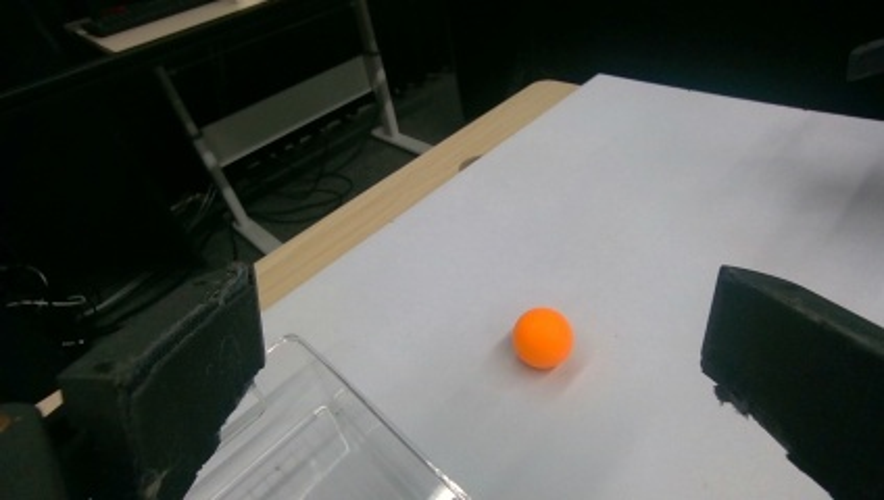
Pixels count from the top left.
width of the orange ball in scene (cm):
4
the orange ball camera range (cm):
30
